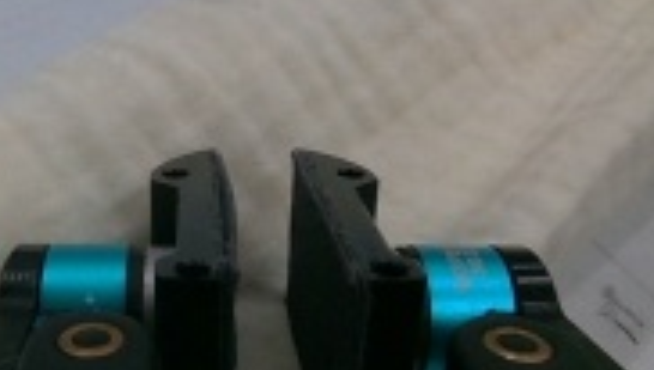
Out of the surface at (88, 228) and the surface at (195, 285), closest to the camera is the surface at (195, 285).
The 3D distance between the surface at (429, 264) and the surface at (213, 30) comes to 5.1 centimetres.
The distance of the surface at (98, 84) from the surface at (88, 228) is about 2.0 centimetres.
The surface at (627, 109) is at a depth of 13.2 centimetres.
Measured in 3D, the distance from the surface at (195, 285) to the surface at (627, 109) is 8.6 centimetres.
